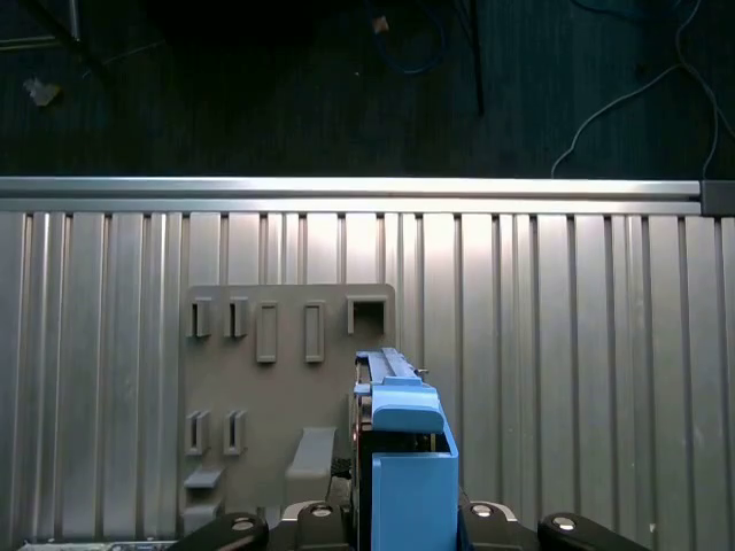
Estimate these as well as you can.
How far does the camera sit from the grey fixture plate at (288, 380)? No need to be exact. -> 17 inches
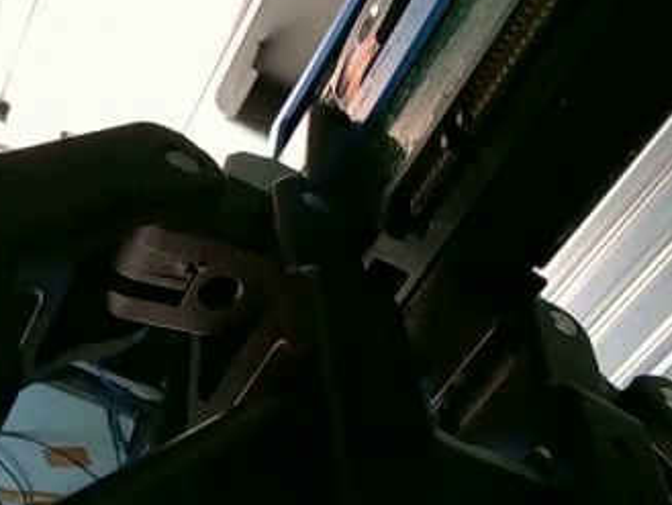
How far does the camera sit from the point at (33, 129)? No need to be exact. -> 19 inches
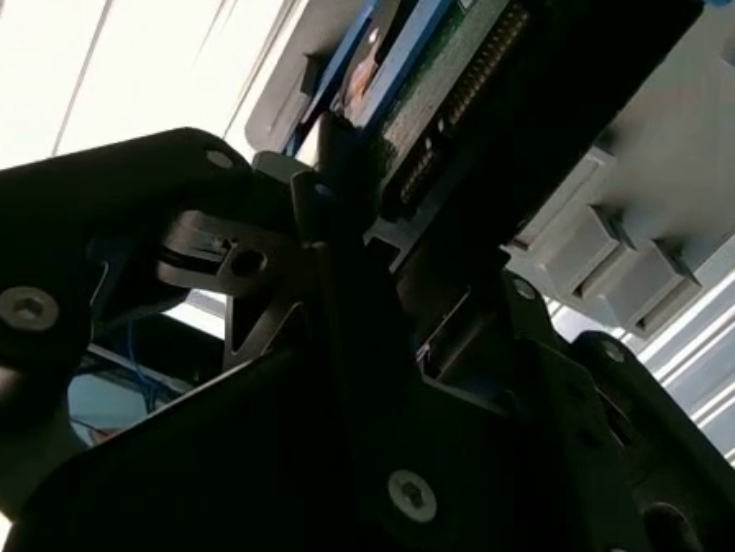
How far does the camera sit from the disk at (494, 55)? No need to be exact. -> 4 inches
